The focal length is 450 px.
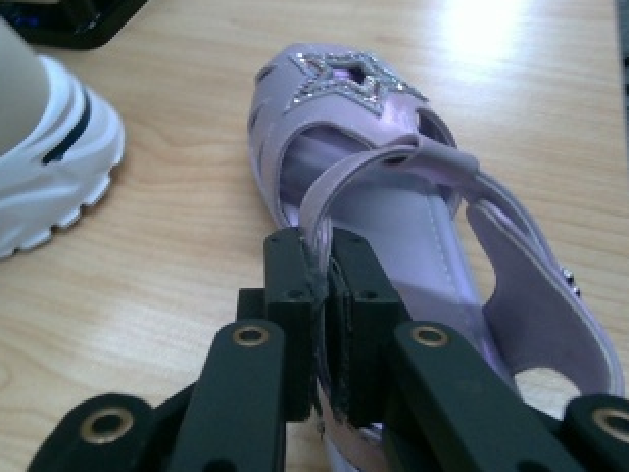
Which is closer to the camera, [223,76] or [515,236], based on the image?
[515,236]

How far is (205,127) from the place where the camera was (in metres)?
0.21

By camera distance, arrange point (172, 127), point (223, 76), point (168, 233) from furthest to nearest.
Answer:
point (223, 76) > point (172, 127) > point (168, 233)

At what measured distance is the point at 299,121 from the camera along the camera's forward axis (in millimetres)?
140

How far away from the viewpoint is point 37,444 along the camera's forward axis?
0.430 feet

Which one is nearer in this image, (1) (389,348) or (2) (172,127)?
(1) (389,348)

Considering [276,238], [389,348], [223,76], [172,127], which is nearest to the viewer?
[389,348]

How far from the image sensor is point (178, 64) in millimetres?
248

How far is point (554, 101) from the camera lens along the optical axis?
216 millimetres

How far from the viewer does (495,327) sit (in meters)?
0.12

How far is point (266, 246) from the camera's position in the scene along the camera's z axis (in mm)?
98

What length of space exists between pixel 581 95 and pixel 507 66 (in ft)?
0.12

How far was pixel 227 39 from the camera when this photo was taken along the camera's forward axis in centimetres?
25.9

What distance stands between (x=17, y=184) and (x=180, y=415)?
5.49 inches

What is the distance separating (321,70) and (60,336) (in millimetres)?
135

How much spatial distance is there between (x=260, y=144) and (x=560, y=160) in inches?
4.96

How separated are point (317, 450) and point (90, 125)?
0.491 feet

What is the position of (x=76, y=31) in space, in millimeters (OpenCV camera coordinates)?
(-144, -124, 256)

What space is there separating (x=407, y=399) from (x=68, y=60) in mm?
283

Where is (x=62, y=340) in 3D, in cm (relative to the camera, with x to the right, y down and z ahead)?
(-9.0, 3.7, 15.1)

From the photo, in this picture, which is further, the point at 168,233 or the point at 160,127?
the point at 160,127

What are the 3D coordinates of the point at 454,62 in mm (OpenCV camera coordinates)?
(72, -90, 236)

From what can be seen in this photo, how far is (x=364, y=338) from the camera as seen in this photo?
77mm
